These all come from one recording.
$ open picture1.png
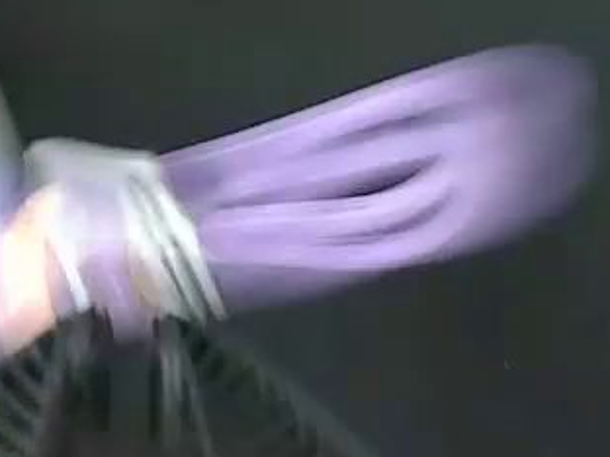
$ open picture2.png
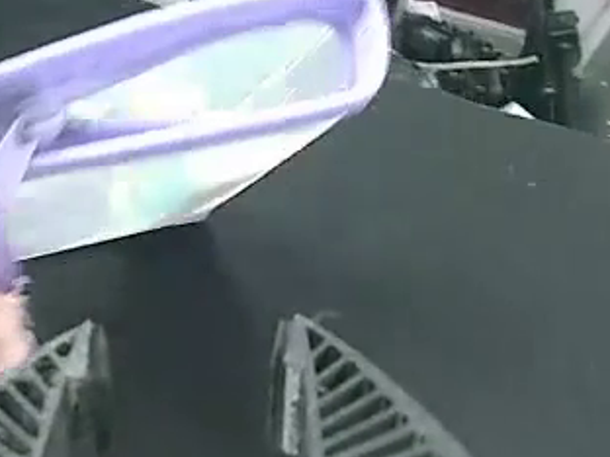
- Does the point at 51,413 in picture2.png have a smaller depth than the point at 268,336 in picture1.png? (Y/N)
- Y
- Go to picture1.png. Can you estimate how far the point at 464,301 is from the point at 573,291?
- Approximately 5 cm
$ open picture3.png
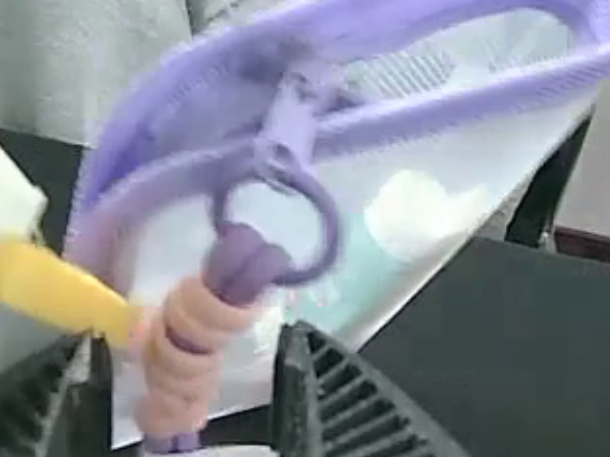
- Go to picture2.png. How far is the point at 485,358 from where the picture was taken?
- Approximately 38 cm
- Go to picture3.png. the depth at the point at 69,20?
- Approximately 50 cm
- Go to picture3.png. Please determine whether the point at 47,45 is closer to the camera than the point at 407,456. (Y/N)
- N
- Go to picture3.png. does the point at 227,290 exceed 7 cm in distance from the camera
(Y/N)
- Y
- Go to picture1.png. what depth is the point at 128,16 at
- Approximately 35 cm
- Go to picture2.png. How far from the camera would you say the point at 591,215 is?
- Approximately 44 cm
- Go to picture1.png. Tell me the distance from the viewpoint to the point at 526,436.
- Approximately 37 cm
